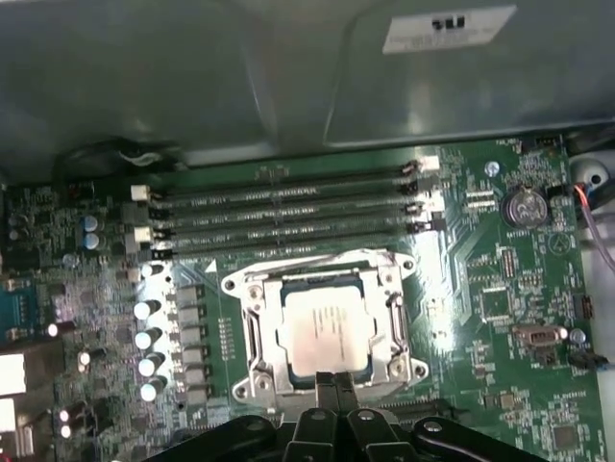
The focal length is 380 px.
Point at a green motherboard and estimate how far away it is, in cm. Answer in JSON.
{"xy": [477, 217], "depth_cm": 20.4}
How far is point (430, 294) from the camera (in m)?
0.201
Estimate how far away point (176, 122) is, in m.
0.151
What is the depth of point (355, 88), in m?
0.129
